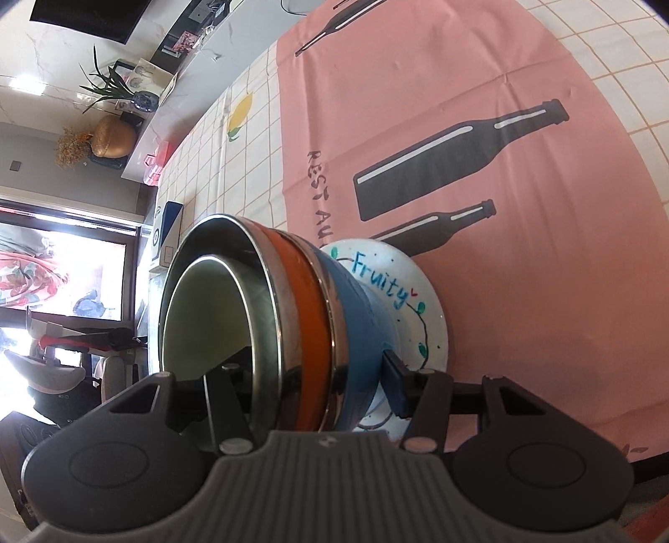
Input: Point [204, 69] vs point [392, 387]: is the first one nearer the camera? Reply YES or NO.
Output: NO.
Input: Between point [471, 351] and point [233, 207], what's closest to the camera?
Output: Point [471, 351] is closer.
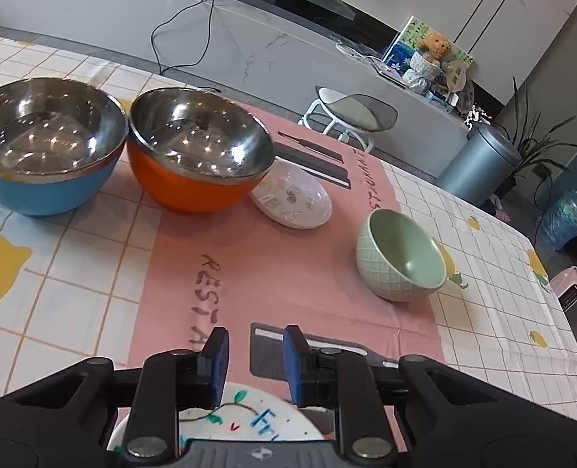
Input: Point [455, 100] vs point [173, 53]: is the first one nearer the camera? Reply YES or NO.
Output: NO.
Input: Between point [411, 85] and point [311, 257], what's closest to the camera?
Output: Point [311, 257] is closer.
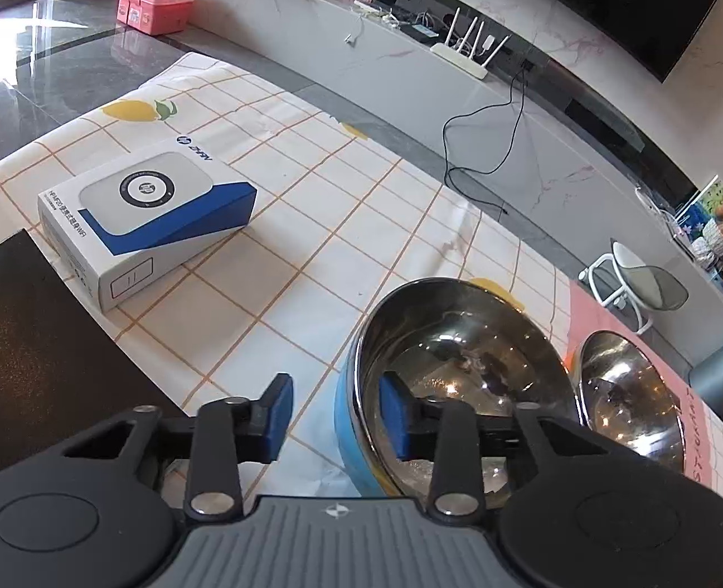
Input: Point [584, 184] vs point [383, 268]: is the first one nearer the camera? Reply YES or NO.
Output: NO.
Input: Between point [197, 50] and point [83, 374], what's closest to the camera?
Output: Point [83, 374] is closer.
